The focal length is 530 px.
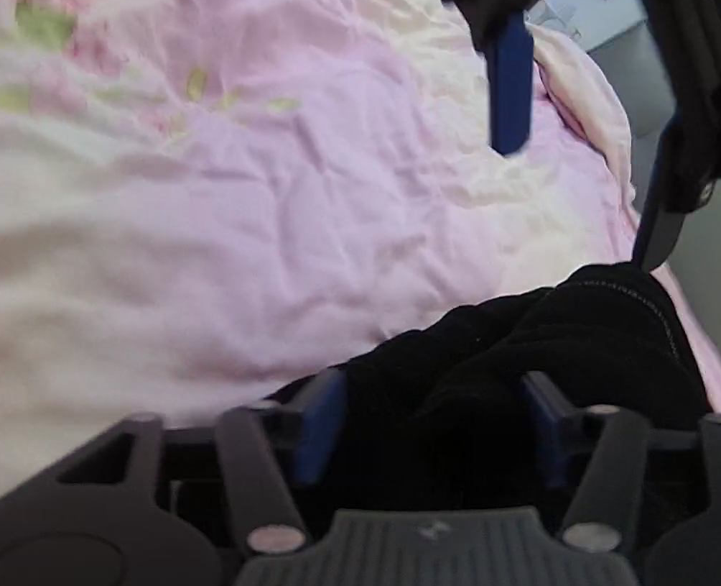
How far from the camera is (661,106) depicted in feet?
3.721

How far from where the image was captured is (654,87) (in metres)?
1.154

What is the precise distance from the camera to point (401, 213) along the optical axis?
338mm

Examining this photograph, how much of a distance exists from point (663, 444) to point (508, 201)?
1.348ft

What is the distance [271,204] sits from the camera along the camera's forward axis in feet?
0.886

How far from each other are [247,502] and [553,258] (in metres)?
0.452

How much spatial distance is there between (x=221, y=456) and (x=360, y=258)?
0.218m

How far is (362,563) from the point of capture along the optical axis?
0.056 m

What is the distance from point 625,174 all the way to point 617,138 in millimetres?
70

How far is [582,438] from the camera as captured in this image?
88 millimetres

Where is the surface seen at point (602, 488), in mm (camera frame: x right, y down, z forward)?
(32, 28, 65)

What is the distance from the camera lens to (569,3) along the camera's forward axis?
4.950 feet

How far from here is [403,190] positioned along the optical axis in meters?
0.354

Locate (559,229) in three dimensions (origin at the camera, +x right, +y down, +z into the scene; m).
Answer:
(0.202, -0.064, 0.519)

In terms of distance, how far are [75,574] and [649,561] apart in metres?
0.067

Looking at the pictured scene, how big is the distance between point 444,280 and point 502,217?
0.134 m

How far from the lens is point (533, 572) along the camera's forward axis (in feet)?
0.169

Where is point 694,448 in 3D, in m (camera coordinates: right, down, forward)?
(0.053, 0.027, 0.073)
